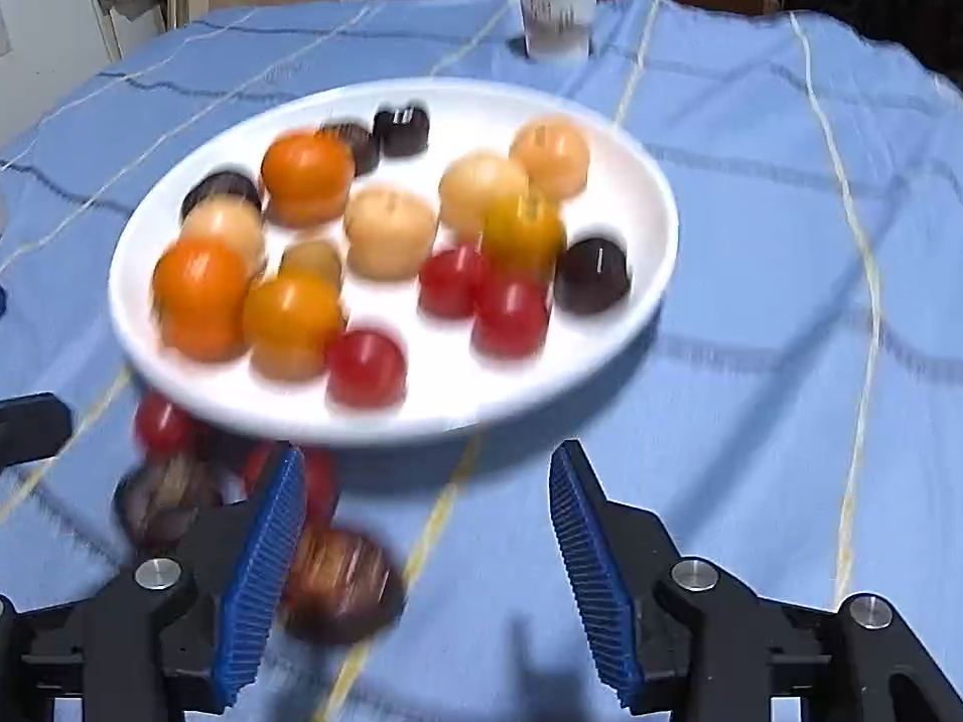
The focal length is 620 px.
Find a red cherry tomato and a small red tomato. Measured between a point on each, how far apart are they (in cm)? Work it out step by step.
Red cherry tomato: at (513, 306), depth ≈ 22.2 cm
Small red tomato: at (367, 366), depth ≈ 20.7 cm
Offset across the image ≈ 5.5 cm
Depth offset = 22.2 − 20.7 = 1.5 cm
Straight-line distance = √(offset across the image² + depth offset²) = √(5.5² + 1.5²) = 5.7 cm
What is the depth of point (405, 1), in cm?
64.5
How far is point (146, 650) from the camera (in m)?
0.06
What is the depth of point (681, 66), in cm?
46.5
